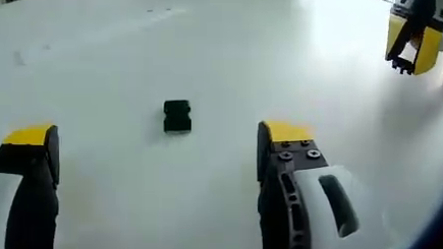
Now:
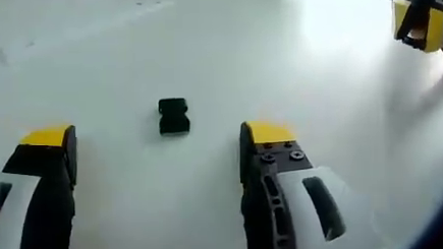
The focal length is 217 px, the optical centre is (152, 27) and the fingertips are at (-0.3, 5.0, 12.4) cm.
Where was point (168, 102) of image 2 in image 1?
[173, 103]
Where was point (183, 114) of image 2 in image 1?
[186, 114]
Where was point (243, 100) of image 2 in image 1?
[249, 103]
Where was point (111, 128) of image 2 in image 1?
[118, 128]
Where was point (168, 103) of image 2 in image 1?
[173, 104]
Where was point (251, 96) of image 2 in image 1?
[257, 99]
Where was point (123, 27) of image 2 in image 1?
[136, 32]
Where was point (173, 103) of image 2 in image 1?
[177, 104]
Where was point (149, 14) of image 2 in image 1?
[160, 21]
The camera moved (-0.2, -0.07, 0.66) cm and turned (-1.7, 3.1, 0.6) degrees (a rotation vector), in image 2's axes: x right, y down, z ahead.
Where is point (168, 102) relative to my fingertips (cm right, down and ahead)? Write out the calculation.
Same point in image 1: (173, 103)
Lens distortion: small
Without the rotation = (173, 103) rotated by (1.7, -3.1, -0.6) degrees = (162, 95)
Parallax in y = 95 - 102 = -7 px, too small to triangulate
Depth by eye ≈ 15.1 cm
Right of the camera ≈ 1.1 cm
Down from the camera ≈ 5.4 cm
Offset = (right, down, depth) - fingertips = (1.1, 5.4, 15.1) - (-0.3, 5.0, 12.4) = (1.4, 0.4, 2.7) cm
Between the fingers? no
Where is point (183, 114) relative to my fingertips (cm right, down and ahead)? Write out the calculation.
Same point in image 1: (186, 114)
Lens distortion: small
Without the rotation = (186, 114) rotated by (1.7, -3.1, -0.6) degrees = (175, 106)
Parallax in x = 175 - 183 = -8 px, too small to triangulate
Depth by eye ≈ 14.0 cm
Right of the camera ≈ 2.1 cm
Down from the camera ≈ 6.0 cm
Offset = (right, down, depth) - fingertips = (2.1, 6.0, 14.0) - (-0.3, 5.0, 12.4) = (2.4, 1.0, 1.6) cm
Between the fingers? no
